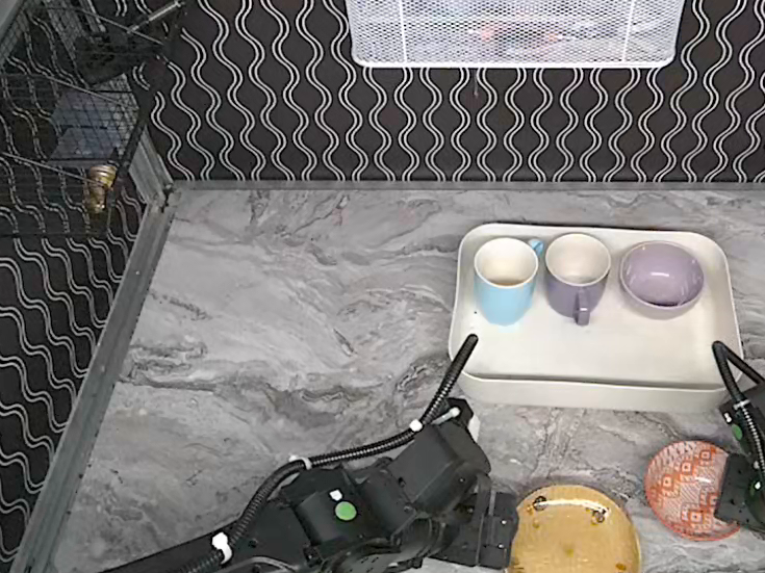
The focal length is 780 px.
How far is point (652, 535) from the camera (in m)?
0.88
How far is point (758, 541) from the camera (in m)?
0.88
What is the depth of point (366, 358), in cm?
103.2
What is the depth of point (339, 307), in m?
1.08
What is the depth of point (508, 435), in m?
0.96
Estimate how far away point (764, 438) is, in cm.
69.3
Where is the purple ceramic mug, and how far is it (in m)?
(578, 262), 1.084 m
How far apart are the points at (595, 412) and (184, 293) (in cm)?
59.7
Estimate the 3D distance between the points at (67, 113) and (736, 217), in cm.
92.6
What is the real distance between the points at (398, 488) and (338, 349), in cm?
45.7
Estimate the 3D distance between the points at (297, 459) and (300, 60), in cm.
66.4
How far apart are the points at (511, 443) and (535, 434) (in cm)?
3.2
